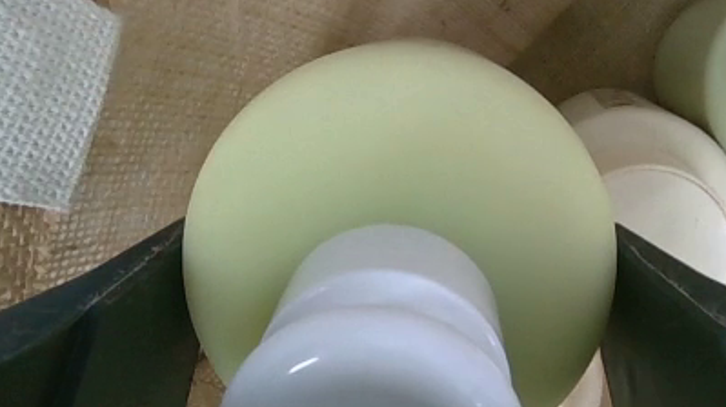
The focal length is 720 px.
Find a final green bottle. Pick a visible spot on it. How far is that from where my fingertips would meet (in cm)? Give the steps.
Where the fingertips would meet: pixel (398, 235), depth ≈ 14.9 cm
Final green bottle: pixel (383, 160), depth ≈ 10.6 cm
Ahead = object depth - fingertip depth = 10.6 - 14.9 = -4.3 cm
Right of the fingertips ≈ -0.2 cm
Down from the fingertips ≈ -1.6 cm
Total distance = √(ahead² + right² + down²) = √((-4.3)² + (-0.2)² + (-1.6)²) = 4.6 cm
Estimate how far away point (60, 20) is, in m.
0.13
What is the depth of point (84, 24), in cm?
13.6
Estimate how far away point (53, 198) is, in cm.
14.1
